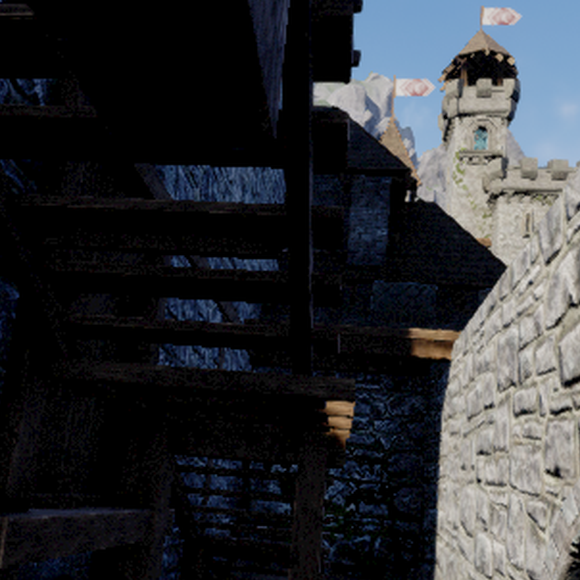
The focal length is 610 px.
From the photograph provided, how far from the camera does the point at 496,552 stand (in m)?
5.67

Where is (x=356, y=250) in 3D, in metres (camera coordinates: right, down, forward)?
(1.72, -0.89, 16.23)

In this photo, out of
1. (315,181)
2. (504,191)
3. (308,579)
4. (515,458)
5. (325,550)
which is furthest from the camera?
(504,191)

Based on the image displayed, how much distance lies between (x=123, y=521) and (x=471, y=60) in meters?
67.6

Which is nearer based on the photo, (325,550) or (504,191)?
(325,550)

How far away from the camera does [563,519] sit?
3.79 m

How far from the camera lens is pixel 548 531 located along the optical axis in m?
4.32

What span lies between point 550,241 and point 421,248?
1161 cm

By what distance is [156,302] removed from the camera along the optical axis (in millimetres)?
5656

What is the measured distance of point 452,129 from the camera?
65.1 metres

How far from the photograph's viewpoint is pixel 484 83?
63.8 metres

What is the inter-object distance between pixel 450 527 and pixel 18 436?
6641 mm

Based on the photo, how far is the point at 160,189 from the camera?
18.6 ft

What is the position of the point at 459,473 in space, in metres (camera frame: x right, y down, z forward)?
(2.25, 2.46, 7.88)

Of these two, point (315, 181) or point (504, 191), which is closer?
point (315, 181)

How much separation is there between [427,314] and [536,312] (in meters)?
8.03

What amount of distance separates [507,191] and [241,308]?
51.6 meters

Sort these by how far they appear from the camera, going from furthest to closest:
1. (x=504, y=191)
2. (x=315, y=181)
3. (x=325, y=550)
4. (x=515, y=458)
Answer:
1. (x=504, y=191)
2. (x=315, y=181)
3. (x=325, y=550)
4. (x=515, y=458)

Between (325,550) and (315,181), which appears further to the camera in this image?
(315,181)

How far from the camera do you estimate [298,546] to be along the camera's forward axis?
4.85 m

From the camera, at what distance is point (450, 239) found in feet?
55.5

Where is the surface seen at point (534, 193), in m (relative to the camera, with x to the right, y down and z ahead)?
(21.97, -8.17, 57.33)

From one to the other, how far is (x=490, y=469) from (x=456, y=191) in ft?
190
